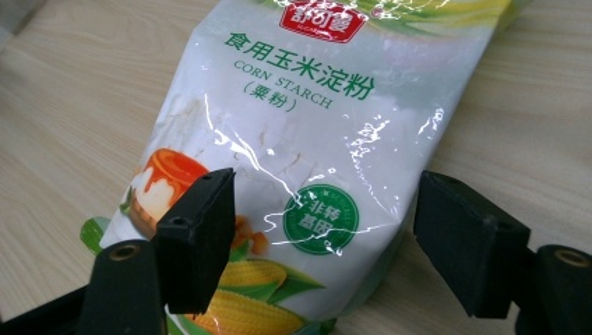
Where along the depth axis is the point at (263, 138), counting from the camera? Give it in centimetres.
Roughly 10.4cm.

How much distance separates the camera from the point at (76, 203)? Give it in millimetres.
The depth is 203mm.

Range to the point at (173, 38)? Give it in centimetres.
23.2cm.

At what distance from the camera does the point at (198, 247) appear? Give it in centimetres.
Around 6.7cm.

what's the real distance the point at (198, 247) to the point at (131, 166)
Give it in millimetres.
My estimate is 156mm.

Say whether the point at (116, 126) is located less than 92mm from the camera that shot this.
No.

